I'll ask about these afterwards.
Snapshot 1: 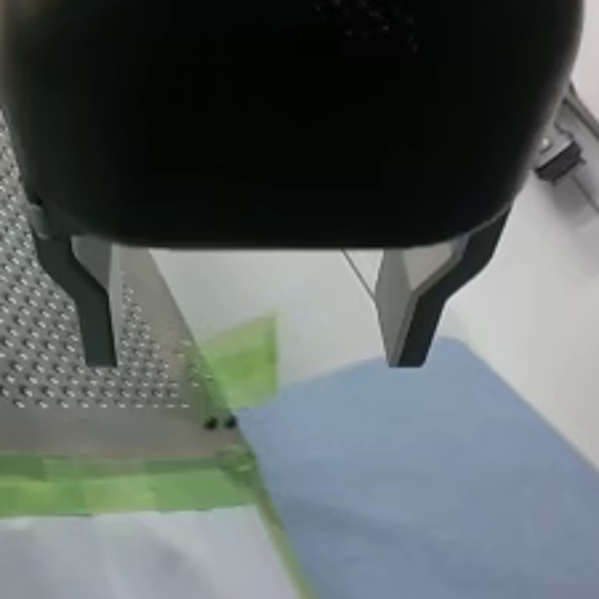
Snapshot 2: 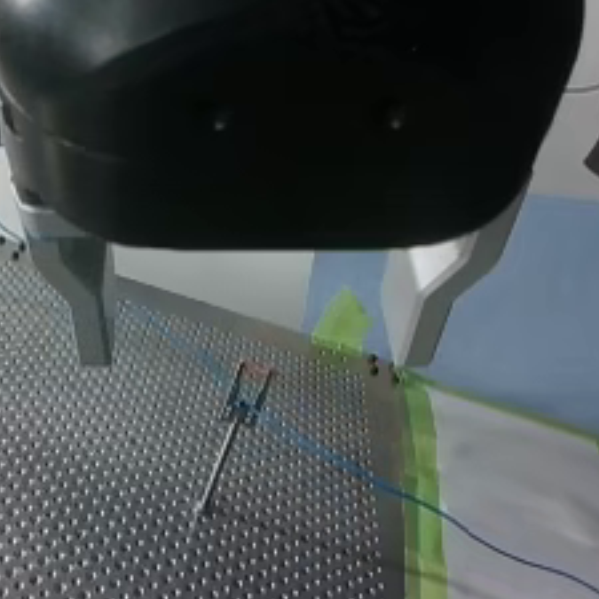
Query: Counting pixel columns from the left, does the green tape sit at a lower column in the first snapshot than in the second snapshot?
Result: yes
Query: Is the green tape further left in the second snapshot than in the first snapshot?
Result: no
